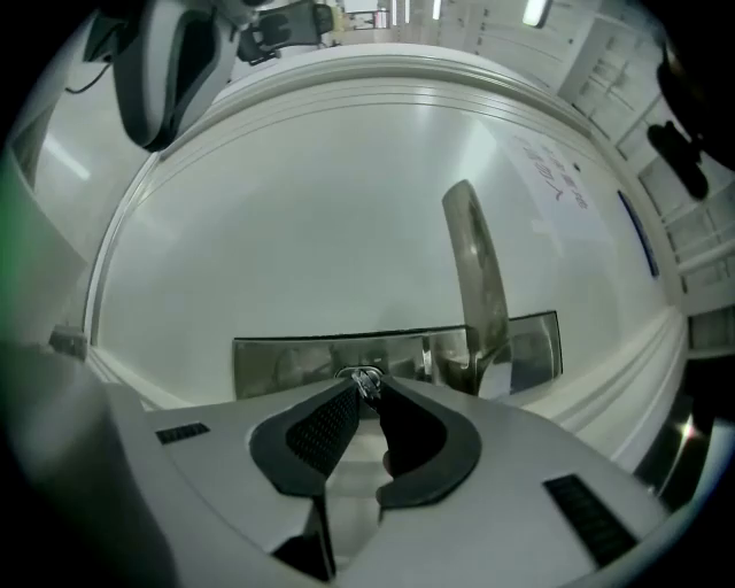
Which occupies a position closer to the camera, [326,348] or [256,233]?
[326,348]

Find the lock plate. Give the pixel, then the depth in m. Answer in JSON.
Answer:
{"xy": [286, 362], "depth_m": 0.133}

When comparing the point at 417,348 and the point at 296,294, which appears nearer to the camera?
the point at 417,348

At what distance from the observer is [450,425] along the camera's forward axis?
4.9 centimetres

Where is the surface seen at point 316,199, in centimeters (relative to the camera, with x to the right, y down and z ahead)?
(-6.1, -10.8, 18.3)

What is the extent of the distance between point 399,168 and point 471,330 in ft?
0.674

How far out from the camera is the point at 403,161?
0.193 meters

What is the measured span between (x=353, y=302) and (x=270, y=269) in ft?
0.309

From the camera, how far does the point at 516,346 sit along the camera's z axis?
12.6 cm

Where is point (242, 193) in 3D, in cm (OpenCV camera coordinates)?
(-18.2, -14.2, 19.9)

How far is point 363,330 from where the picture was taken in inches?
5.64

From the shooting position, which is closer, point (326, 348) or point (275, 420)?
point (275, 420)

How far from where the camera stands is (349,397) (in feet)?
0.310

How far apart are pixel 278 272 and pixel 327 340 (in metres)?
0.086

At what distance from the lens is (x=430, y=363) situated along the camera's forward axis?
123 mm

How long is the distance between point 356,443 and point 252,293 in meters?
0.168

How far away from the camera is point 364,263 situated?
0.522 feet

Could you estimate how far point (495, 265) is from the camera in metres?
0.080
